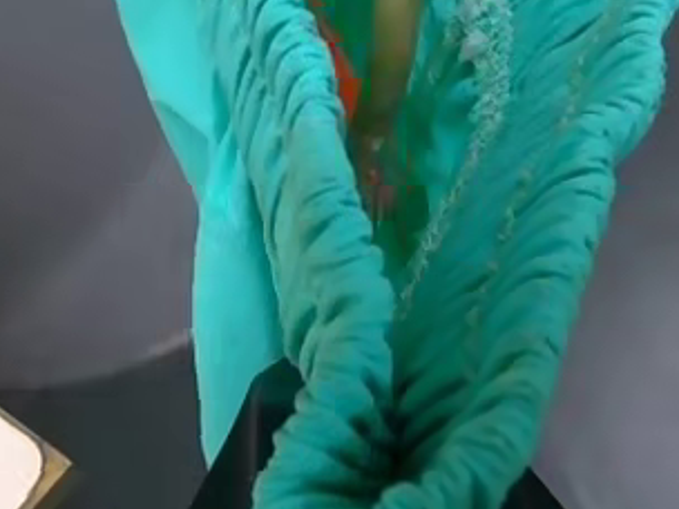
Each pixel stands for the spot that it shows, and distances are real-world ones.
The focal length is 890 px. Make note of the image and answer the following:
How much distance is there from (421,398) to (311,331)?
1.0 cm

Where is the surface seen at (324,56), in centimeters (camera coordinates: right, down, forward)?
(-0.1, -1.9, 8.5)

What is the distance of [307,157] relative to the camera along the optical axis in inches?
2.99

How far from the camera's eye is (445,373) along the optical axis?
0.069 m

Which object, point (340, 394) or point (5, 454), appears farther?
point (5, 454)

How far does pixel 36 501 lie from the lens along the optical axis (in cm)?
27.6

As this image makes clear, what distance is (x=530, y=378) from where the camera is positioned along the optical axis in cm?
6.5

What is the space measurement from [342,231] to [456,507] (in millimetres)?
24

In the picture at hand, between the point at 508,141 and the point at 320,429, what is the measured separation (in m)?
0.041

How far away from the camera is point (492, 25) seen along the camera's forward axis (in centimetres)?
11.2

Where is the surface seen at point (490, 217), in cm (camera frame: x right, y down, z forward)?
(1.3, -0.3, 7.9)

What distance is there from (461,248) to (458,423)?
0.019m

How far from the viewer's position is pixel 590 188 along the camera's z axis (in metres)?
0.073

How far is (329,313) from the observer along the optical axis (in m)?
0.070

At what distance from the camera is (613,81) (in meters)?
0.083

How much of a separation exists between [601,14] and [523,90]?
0.011 m

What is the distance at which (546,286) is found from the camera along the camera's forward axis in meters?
0.068

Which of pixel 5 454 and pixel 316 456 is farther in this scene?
pixel 5 454

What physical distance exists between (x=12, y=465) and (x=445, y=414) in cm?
24.8

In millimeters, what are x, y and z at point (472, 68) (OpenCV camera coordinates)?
(16, -23, 113)
